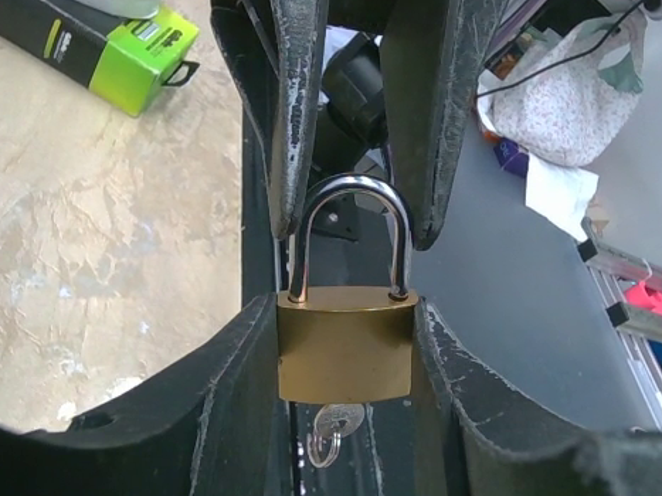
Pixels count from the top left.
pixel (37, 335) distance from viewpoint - 34 centimeters
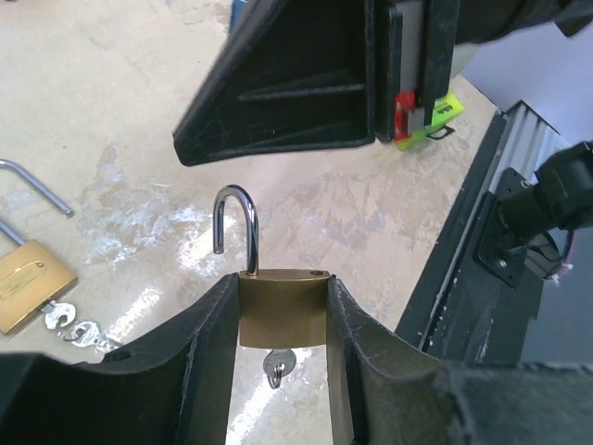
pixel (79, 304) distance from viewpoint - 28 centimeters
